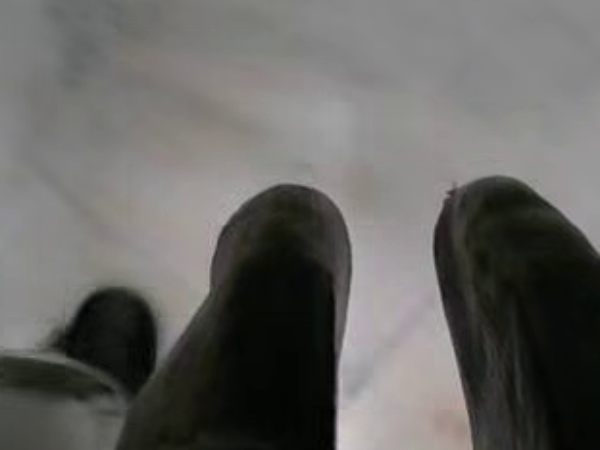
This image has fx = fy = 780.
[request] Are the camera and point (520, 58) more than 0.3m apart?
[reply] Yes.
[request] what depth is point (312, 202) at
Roughly is fine. Reply in plain English.
[reply] The depth at point (312, 202) is 0.09m.
[request] What's the depth of point (354, 162) in this frame? Roughly is fine. Reply in plain English.
[reply] The camera is separated from point (354, 162) by 0.62m.
[request] Where along the depth axis is point (64, 139), counting from the camera? Roughly is fine. Reply in plain English.
[reply] From where the picture was taken, point (64, 139) is about 0.63m away.
[request] Depth to point (27, 145), please. Roughly is fine. Reply in plain English.
[reply] The camera is separated from point (27, 145) by 0.63m.
